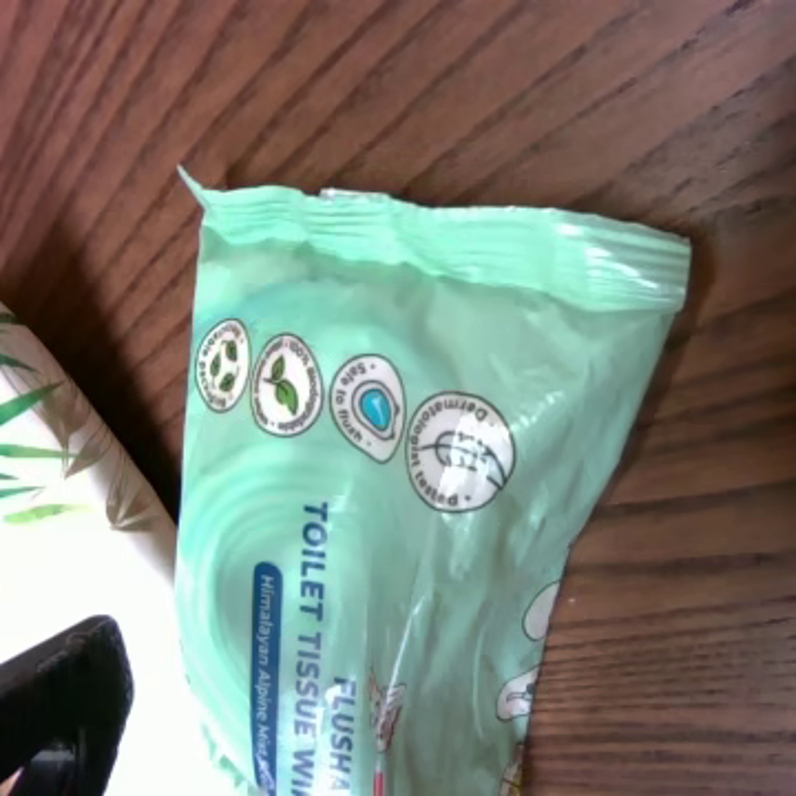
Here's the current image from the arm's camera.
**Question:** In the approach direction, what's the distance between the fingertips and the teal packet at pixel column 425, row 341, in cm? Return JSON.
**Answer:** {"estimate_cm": 1.3}

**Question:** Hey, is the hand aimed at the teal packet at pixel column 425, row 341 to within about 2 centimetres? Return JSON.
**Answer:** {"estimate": false}

